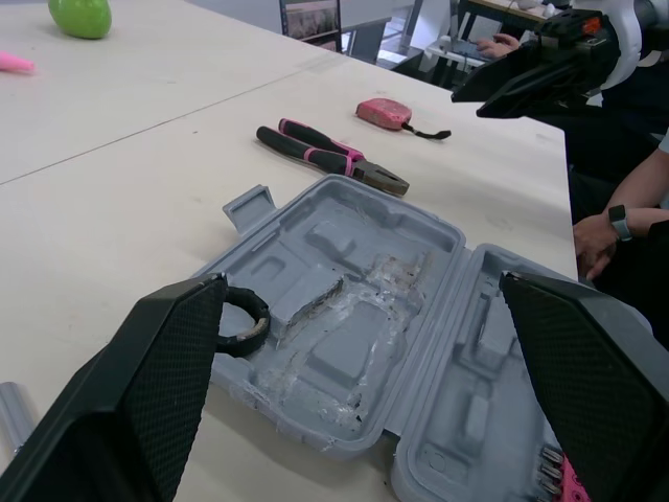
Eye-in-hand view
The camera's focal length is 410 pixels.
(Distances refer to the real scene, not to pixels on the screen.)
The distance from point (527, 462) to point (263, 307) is 0.145 meters.
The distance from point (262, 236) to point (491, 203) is 0.253 meters.
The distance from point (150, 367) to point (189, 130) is 0.381 meters.
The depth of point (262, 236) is 0.260 meters.
